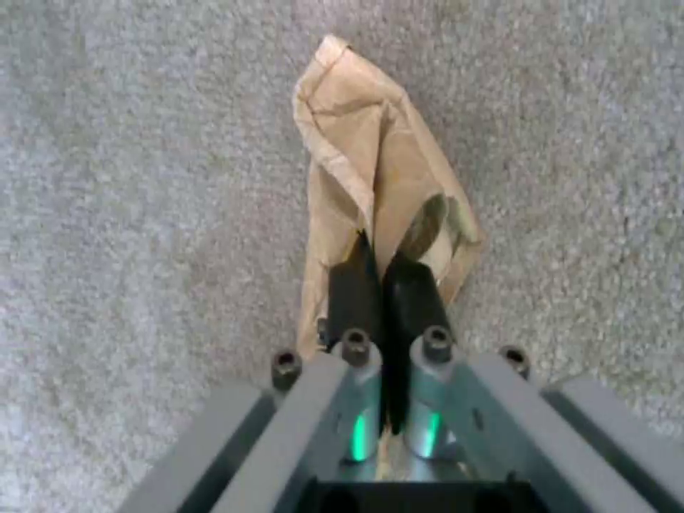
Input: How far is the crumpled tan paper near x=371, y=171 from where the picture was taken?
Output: 12.5 centimetres
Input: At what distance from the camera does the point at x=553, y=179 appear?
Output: 13.2 centimetres
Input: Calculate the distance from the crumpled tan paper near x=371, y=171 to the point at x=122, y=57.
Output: 10.7 centimetres
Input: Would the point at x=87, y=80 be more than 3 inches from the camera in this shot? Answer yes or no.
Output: Yes
